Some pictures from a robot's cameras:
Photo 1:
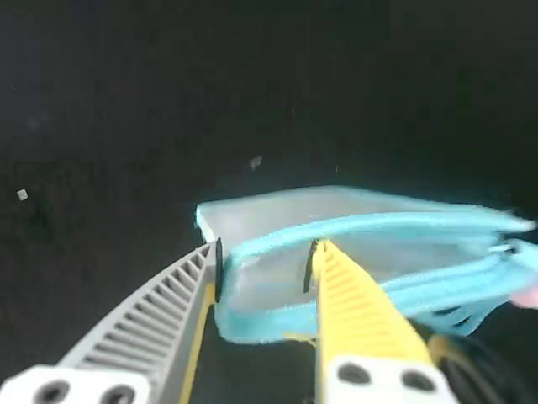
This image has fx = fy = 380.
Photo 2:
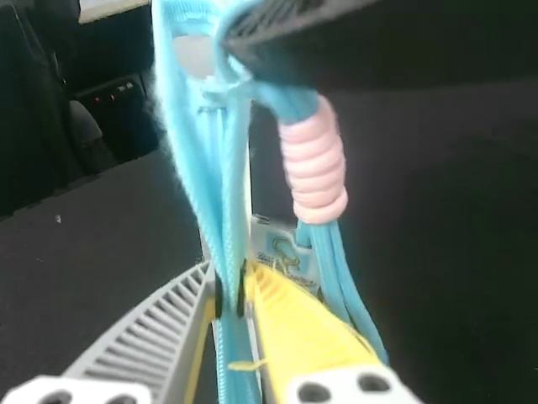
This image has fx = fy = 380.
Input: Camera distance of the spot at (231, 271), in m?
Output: 0.123
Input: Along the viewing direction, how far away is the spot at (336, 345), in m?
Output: 0.085
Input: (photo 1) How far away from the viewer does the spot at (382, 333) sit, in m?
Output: 0.089
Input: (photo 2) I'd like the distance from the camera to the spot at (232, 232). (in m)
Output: 0.123
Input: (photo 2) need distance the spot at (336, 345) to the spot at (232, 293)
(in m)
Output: 0.048
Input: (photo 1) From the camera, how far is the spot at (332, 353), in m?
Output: 0.085
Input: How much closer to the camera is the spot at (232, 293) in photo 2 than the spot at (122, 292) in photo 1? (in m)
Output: 0.211
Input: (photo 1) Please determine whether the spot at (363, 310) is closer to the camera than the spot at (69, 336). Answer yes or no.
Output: Yes
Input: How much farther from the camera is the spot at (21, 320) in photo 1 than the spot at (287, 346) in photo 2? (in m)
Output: 0.246
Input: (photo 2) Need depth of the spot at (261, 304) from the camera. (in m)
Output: 0.102
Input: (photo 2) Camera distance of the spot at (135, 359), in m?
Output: 0.082
